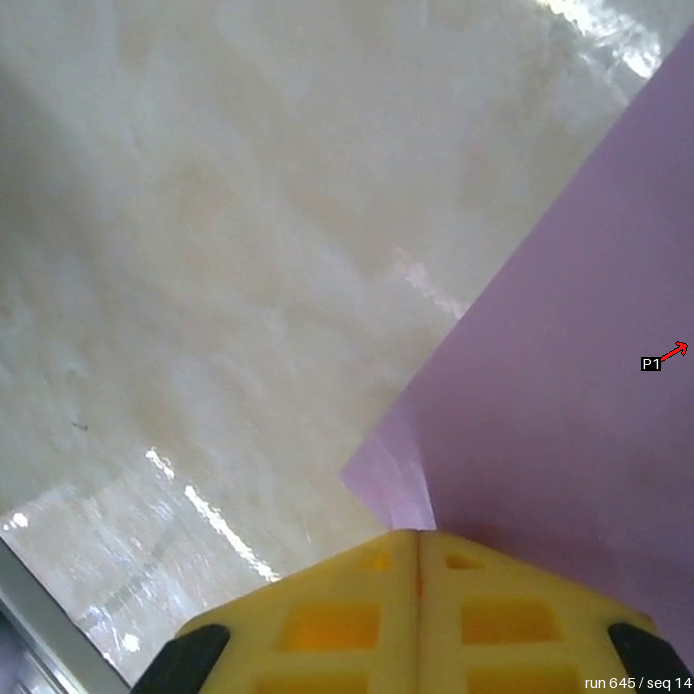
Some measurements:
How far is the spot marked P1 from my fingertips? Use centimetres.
5.2 centimeters.
